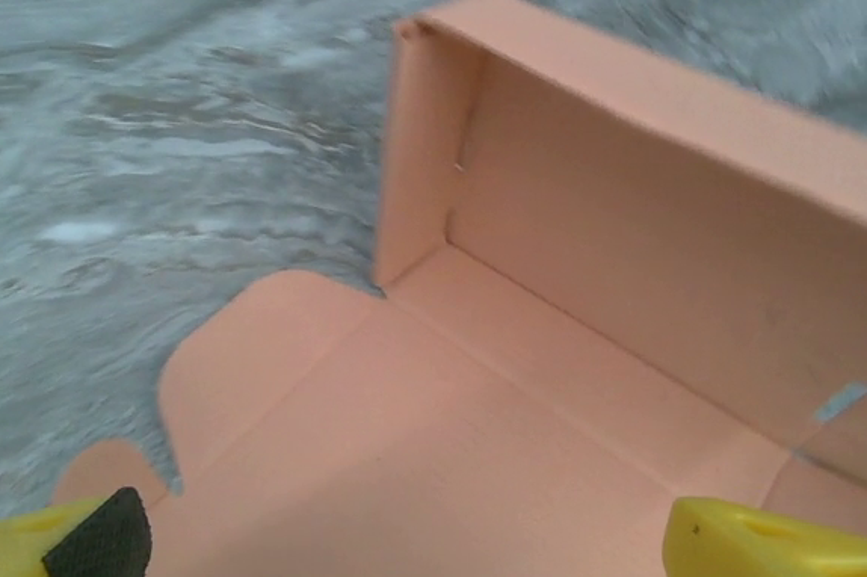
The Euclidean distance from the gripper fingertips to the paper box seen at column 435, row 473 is 4 inches.
